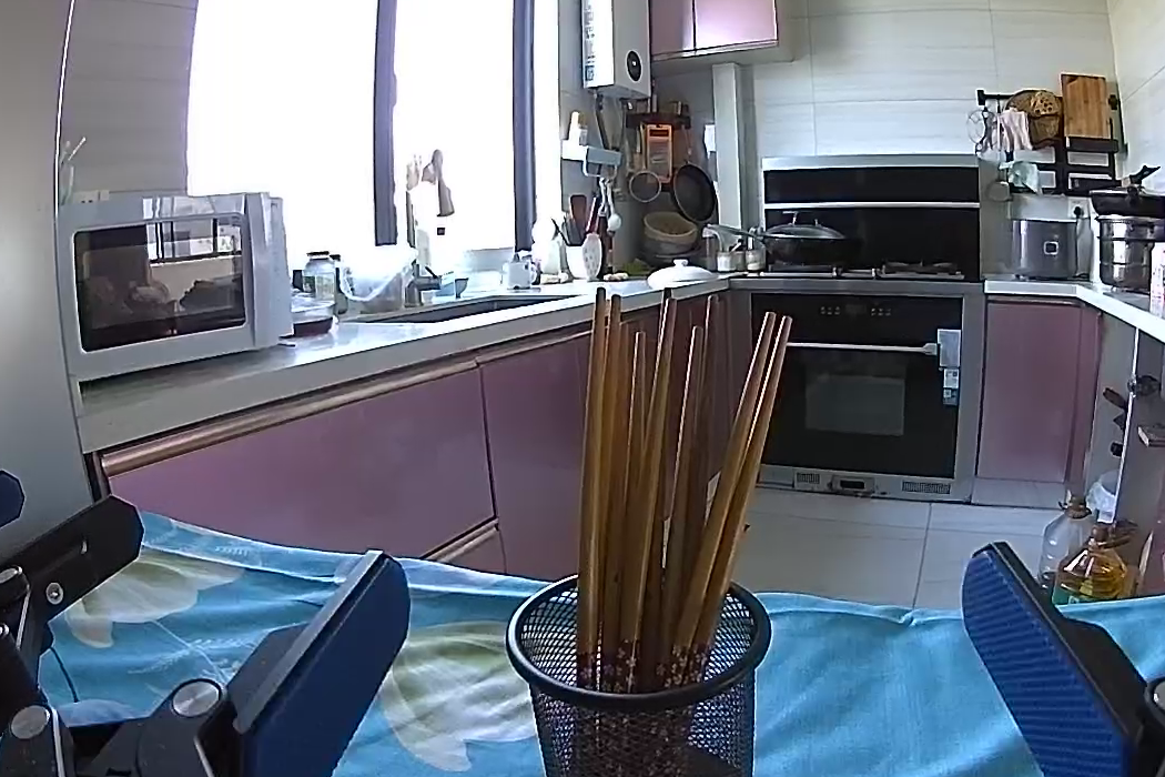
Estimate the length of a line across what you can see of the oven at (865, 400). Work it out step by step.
True span ≈ 77.3 cm
Opposite edges: (862, 494), (869, 281)
Span in pixels = sqrt((869 - 862)^2 + (494 - 281)^2) = 213 px
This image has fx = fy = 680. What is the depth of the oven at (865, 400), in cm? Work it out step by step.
Depth = focal length * true span / span in pixels = 680 * 77.3 / 213 = 246.8 cm
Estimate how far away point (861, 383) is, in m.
2.356
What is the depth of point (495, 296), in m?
1.986
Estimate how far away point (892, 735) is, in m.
0.275
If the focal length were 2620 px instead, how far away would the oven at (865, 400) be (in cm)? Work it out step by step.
Depth = focal length * true span / span in pixels = 2620 * 77.3 / 213 = 950.8 cm
